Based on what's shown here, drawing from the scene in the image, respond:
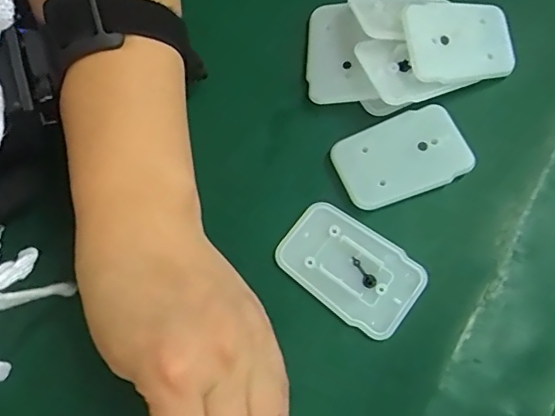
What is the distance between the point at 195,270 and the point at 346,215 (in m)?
0.090

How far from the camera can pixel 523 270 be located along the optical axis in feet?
0.844

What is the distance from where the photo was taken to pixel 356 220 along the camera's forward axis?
26.9 cm

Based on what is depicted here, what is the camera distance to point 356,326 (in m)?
0.252

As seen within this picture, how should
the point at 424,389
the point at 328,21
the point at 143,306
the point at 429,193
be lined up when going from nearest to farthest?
the point at 143,306 < the point at 424,389 < the point at 429,193 < the point at 328,21

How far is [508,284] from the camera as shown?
0.255m

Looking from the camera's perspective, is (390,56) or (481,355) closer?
(481,355)

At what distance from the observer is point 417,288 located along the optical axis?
0.839ft

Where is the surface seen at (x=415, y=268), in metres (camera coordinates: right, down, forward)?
(0.068, 0.030, 0.259)

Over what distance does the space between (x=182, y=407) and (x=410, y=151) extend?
168 mm

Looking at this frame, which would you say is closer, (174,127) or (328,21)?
(174,127)

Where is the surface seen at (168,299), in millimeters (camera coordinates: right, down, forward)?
(-42, 35, 202)

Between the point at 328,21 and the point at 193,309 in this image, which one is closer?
the point at 193,309

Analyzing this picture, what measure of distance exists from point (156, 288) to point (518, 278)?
172 mm

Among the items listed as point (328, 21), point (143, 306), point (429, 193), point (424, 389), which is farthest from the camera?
point (328, 21)

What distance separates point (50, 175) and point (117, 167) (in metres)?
0.068

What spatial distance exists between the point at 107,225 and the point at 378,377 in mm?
140

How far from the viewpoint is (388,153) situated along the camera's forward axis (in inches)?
10.82

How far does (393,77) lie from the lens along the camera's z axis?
281 millimetres

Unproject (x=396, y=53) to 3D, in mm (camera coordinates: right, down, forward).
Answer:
(64, -83, 282)

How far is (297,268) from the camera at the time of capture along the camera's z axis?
26.3 cm

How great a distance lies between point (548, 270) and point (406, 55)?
13.1 centimetres

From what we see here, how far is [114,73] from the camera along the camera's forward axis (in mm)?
234
